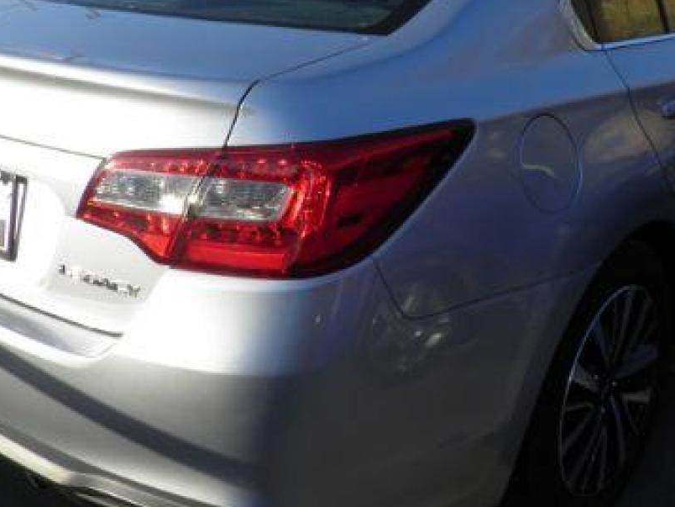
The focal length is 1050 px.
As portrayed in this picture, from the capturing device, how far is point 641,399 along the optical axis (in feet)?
9.19

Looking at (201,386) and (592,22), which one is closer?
(201,386)

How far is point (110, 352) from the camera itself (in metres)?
1.89

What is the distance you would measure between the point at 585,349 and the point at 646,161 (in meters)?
0.47

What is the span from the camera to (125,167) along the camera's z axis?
187cm

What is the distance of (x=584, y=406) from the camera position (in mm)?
2528

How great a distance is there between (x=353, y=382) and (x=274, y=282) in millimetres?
225

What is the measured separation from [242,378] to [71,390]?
371 mm

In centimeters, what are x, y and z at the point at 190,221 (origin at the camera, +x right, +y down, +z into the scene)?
(-25, -6, 182)

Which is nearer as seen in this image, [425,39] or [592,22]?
[425,39]

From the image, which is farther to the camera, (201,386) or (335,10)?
(335,10)

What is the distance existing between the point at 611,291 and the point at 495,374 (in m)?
0.50

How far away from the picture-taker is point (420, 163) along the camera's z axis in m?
1.89

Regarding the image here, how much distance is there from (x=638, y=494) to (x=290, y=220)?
61.8 inches

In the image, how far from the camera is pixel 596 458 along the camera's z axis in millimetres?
2638

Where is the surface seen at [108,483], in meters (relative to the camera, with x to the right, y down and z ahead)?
(-0.42, 0.42, 1.97)

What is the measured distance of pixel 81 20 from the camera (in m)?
2.32

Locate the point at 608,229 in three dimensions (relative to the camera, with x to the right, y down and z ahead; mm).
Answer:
(601, -54, 2307)

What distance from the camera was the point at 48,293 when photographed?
202 cm

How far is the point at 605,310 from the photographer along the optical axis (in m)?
2.47

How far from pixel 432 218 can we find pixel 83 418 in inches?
28.9
